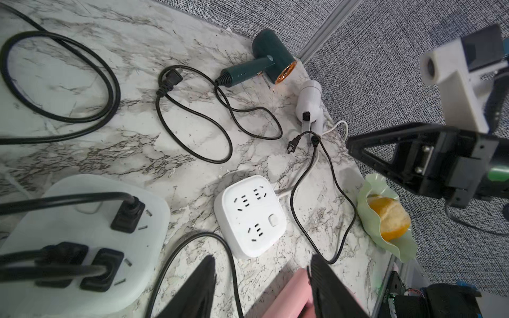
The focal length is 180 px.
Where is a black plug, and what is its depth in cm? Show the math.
Location: (174, 78)
Endpoints: (156, 93), (178, 72)
Apparent size = √((178 − 156)² + (93 − 72)²) = 30 px
Real size ≈ 4.6 cm
Distance from the camera = focal length × real size / apparent size = 180 × 4.6 / 30 = 27.6 cm
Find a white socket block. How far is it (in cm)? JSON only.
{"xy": [248, 210], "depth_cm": 24.5}
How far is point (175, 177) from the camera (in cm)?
23.2
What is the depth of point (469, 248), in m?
0.515
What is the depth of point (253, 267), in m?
0.248
